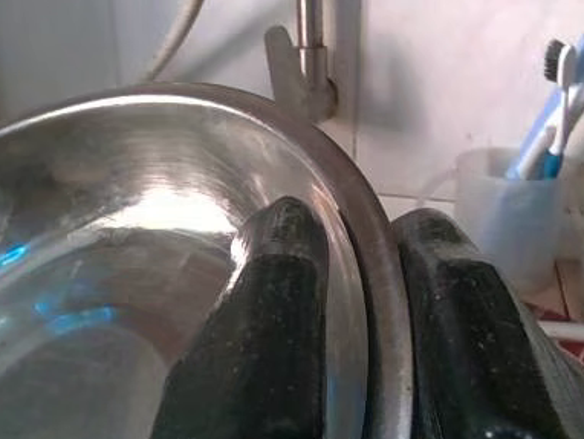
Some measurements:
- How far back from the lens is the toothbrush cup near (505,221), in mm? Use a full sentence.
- The toothbrush cup near (505,221) lies at roughly 373 mm from the camera.
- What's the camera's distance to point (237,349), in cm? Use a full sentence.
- The distance between the lens and point (237,349) is 6.4 cm.
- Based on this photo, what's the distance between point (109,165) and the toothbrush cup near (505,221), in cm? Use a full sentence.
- The vector from point (109,165) to the toothbrush cup near (505,221) has a length of 27.3 cm.
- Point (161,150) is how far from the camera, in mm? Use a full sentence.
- In camera coordinates, point (161,150) has a depth of 162 mm.
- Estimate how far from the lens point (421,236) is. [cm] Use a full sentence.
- Point (421,236) lies at roughly 9.0 cm from the camera.
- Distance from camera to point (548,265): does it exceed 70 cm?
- no
